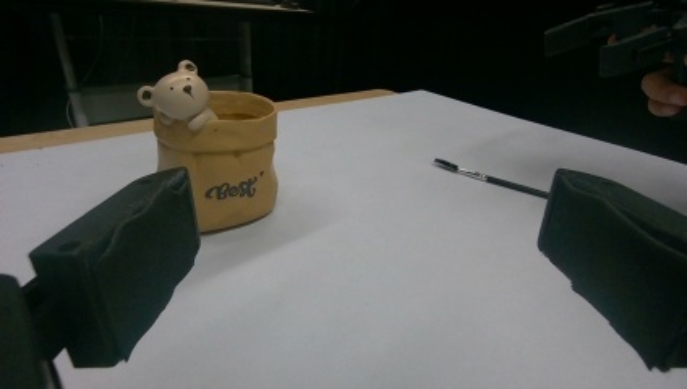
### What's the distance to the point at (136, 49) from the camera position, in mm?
Depth: 1557 mm.

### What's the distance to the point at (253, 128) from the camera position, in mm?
Depth: 215 mm.

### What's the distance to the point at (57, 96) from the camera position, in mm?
Depth: 1477 mm.

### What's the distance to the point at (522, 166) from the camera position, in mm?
Depth: 404 mm.

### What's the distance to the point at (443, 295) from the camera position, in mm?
Depth: 206 mm.

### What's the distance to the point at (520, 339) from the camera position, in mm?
Depth: 183 mm.

